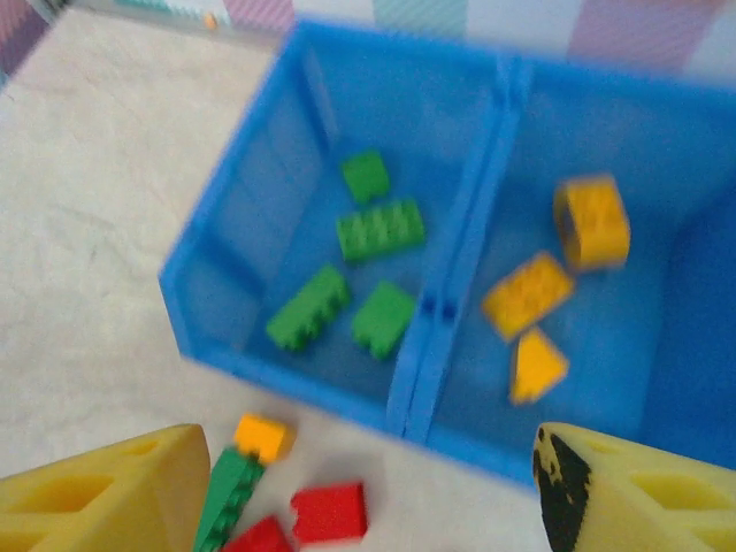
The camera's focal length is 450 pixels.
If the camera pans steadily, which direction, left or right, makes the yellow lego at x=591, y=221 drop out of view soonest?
Left.
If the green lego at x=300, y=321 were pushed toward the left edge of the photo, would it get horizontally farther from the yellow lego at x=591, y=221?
Yes.
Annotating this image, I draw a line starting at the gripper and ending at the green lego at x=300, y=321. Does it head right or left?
Left.
